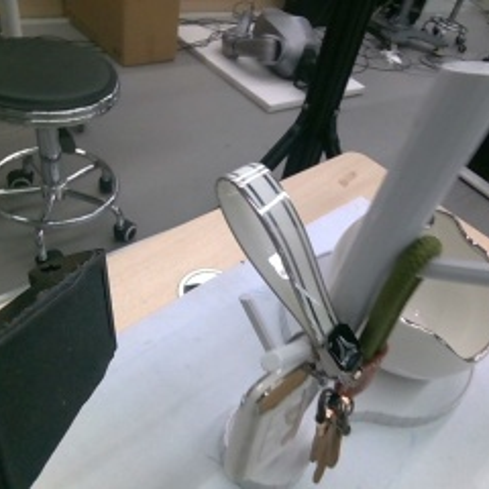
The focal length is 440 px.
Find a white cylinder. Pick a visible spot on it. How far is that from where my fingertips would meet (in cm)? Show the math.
Where the fingertips would meet: pixel (317, 273), depth: about 11.4 cm
White cylinder: pixel (475, 86), depth: about 11.3 cm
Ahead = object depth - fingertip depth = 11.3 - 11.4 = -0.1 cm
Right of the fingertips: about 4.1 cm
Down from the fingertips: about -4.8 cm
Distance = sqrt(ahead^2 + right^2 + down^2) = sqrt((-0.1)^2 + 4.1^2 + (-4.8)^2) = 6.3 cm
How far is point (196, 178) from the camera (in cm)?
151.4
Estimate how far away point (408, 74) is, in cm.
293.6
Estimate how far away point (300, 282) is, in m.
0.16
